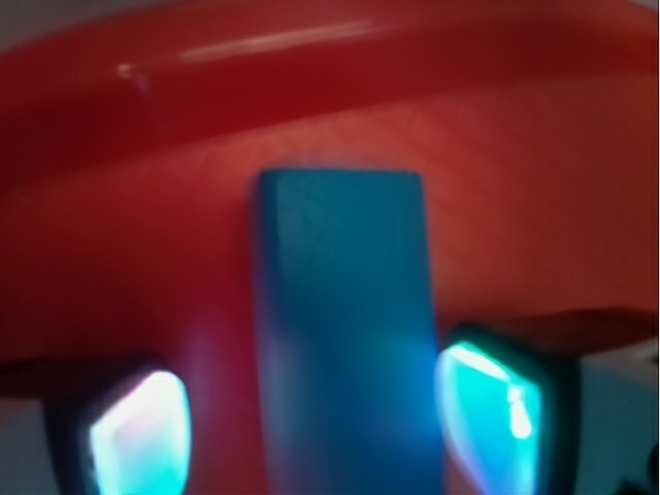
Q1. How far from the camera would you say the spot at pixel 170,195 is? Give it in centimetres.
A1. 7.8 centimeters

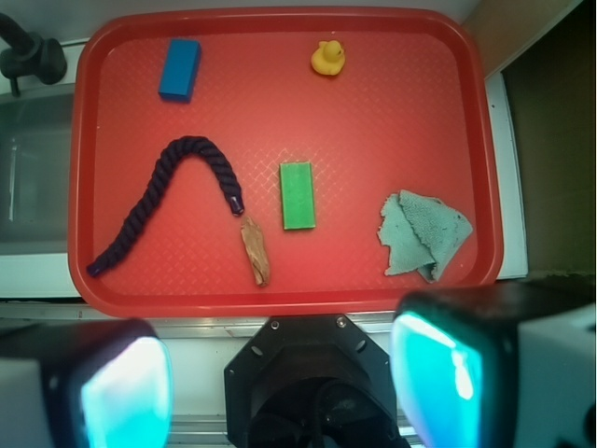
Q2. How far from the camera would you say the spot at pixel 238,139 is? Give it in centimetres.
A2. 30.2 centimeters

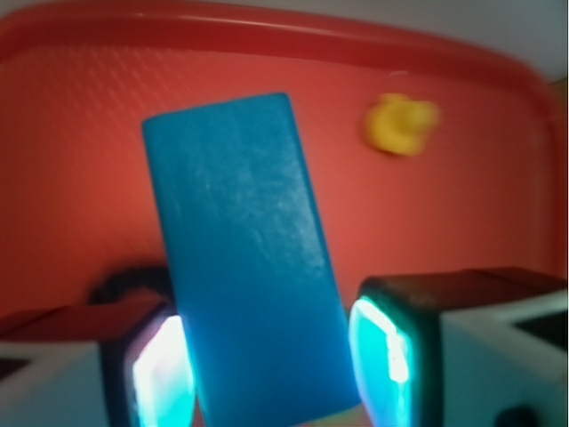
Q3. How far from the camera would you say the spot at pixel 428,169 is? Give it in centimetres.
A3. 17.5 centimeters

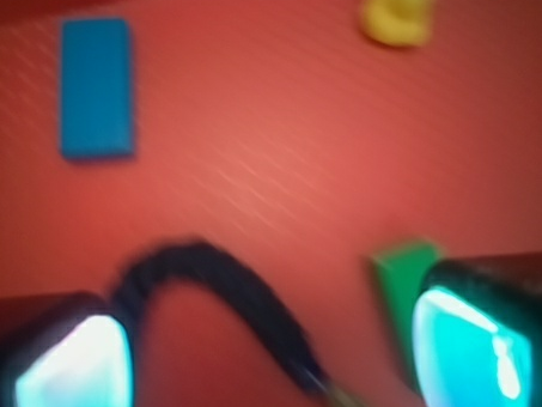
Q4. How far from the camera would you say the spot at pixel 242,380 is? Give it in centimetres.
A4. 17.1 centimeters

